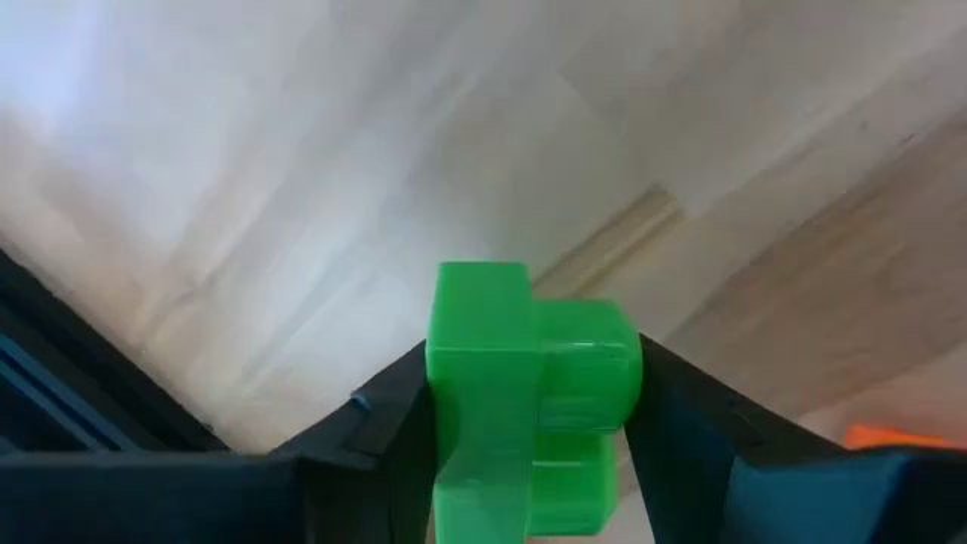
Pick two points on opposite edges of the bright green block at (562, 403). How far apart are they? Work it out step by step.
Physical size ≈ 3.5 cm
Edge pixels: (435, 403), (635, 403)
Size in the image = 635 - 435 = 200 px
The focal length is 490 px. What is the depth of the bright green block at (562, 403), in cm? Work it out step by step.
Distance from the camera = focal length · physical size / size in the image = 490 · 3.5 / 200 = 8.6 cm
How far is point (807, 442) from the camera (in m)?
0.064
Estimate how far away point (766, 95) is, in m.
0.091
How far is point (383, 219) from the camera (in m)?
0.123
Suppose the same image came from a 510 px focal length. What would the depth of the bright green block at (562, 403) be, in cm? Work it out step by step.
Distance from the camera = focal length · physical size / size in the image = 510 · 3.5 / 200 = 8.9 cm
